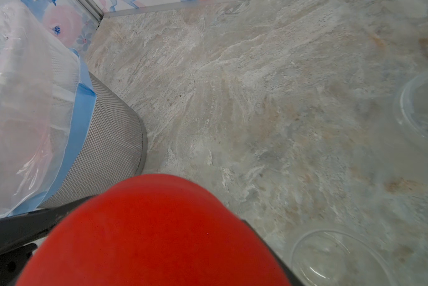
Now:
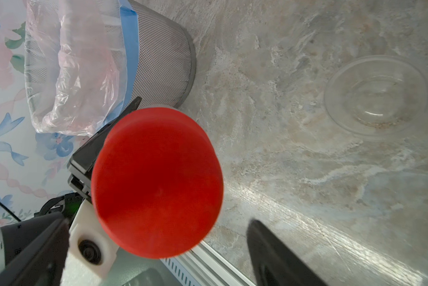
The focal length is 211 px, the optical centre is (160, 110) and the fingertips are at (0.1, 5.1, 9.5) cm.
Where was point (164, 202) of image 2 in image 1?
out of view
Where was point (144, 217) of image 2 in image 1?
out of view
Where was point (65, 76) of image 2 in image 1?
out of view
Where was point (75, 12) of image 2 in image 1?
[18, 73]
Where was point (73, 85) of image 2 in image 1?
out of view
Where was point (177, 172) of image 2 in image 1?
out of view
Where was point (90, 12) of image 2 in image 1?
[39, 77]
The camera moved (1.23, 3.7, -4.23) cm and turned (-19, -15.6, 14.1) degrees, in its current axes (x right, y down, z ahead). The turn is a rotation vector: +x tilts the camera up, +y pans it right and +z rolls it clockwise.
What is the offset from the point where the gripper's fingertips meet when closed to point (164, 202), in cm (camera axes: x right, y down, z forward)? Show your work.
Match in image 1: out of view, so can't triangulate
Depth by eye ≈ 9.5 cm
Right of the camera ≈ 0.2 cm
Down from the camera ≈ 3.9 cm
From the fingertips = (right, down, depth) − fingertips = (0.2, 3.9, 9.5) − (0.1, 5.1, 9.5) = (0.1, -1.2, 0.0) cm
Between the fingers? maybe
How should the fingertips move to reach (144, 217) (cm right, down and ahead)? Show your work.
Match in image 1: out of view, so can't triangulate
Depth by eye ≈ 9.6 cm
Right of the camera ≈ -0.7 cm
Down from the camera ≈ 4.5 cm
From the fingertips = (right, down, depth) − fingertips = (-0.7, 4.5, 9.6) − (0.1, 5.1, 9.5) = (-0.8, -0.6, 0.1) cm
Between the fingers? yes
